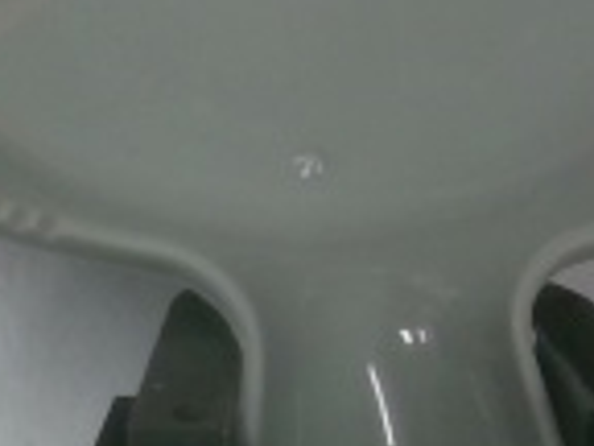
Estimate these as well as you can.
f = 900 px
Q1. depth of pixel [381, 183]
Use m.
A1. About 0.130 meters

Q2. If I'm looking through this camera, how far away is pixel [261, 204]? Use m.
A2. About 0.122 meters

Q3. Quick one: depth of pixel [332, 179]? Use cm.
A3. About 12.9 centimeters

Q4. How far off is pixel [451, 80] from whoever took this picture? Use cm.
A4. About 14.3 centimeters

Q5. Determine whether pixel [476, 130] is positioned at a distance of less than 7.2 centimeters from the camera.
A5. No

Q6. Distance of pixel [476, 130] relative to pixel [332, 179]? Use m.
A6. About 0.025 meters

